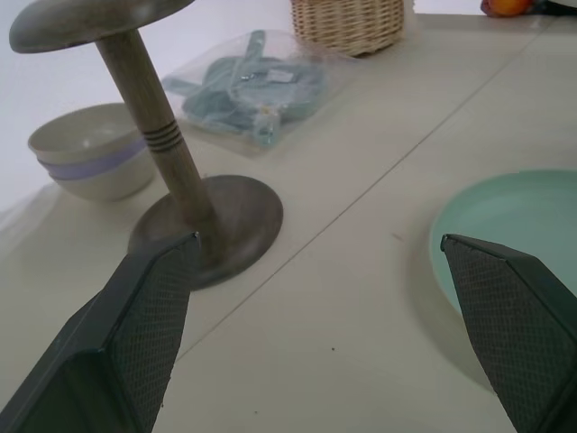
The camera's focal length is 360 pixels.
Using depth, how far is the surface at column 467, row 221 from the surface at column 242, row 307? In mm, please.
188
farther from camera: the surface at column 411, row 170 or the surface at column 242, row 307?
surface at column 411, row 170
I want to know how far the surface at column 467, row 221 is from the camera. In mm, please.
278
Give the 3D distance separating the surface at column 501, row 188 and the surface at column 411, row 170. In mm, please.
87
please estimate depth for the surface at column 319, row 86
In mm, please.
490
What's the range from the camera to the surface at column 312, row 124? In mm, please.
467
